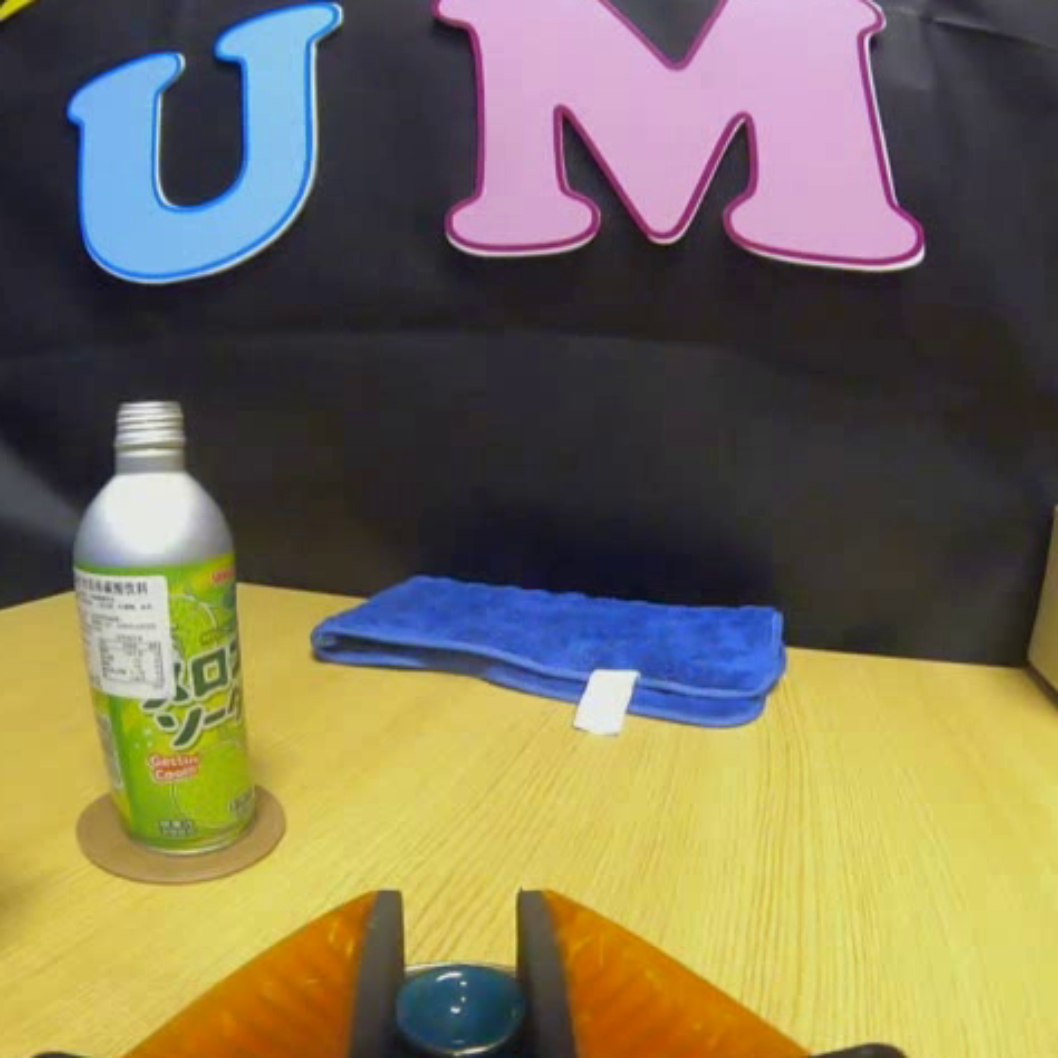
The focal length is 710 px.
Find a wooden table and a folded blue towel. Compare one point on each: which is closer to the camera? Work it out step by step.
Wooden table: pixel (920, 885), depth ≈ 24.9 cm
Folded blue towel: pixel (563, 646), depth ≈ 57.8 cm
Compare the depths: 24.9 < 57.8
Closer: wooden table
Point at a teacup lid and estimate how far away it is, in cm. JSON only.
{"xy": [458, 1018], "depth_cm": 9.3}
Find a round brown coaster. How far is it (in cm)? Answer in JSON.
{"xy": [184, 867], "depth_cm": 26.8}
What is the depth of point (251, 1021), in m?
0.088
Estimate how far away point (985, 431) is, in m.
0.472
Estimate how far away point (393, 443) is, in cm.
66.3
